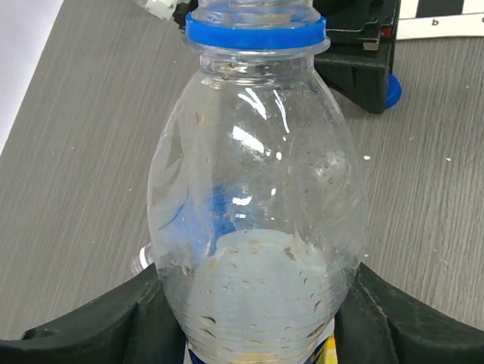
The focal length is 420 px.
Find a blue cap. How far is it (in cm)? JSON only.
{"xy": [208, 34], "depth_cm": 8.1}
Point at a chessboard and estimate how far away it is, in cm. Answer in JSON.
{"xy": [455, 2], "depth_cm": 34.5}
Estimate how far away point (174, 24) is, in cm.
49.6
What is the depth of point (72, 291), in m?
0.45
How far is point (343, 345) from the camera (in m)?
0.12
